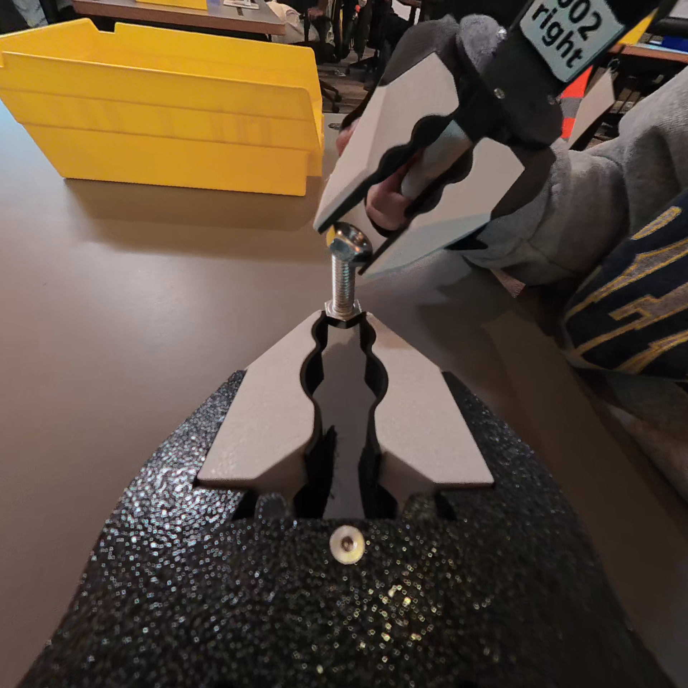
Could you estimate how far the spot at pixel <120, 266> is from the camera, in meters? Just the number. 0.244
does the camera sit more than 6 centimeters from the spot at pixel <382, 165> Yes.
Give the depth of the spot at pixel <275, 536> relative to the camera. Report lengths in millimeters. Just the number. 51
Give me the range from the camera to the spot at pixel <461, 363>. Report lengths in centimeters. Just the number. 21.6
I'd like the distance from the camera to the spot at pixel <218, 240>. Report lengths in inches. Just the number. 11.0
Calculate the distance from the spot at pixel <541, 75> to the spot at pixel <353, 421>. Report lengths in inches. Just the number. 8.6
